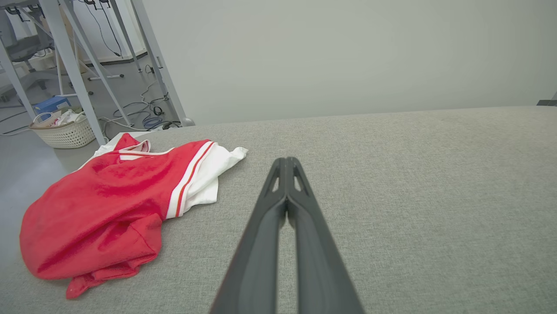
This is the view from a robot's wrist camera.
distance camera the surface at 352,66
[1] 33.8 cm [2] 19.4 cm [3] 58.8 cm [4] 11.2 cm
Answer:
3
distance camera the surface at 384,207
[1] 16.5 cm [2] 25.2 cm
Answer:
2
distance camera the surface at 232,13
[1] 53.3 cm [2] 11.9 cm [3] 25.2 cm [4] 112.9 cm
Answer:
1
